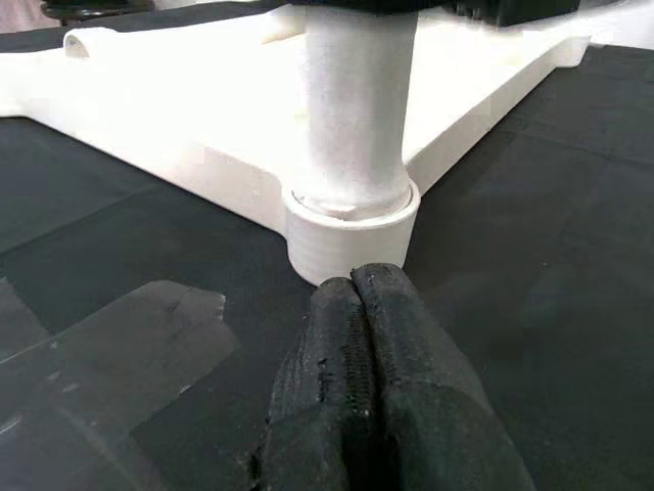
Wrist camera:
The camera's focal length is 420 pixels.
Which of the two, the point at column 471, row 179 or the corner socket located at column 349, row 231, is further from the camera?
the point at column 471, row 179
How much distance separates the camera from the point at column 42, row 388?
12.5cm
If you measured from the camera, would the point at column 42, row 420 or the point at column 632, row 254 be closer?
the point at column 42, row 420
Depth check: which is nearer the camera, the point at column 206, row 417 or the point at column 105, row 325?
the point at column 206, row 417
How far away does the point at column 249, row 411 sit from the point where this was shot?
12.1cm
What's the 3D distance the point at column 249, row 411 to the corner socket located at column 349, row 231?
6.2cm
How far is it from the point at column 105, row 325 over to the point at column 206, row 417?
5.5cm
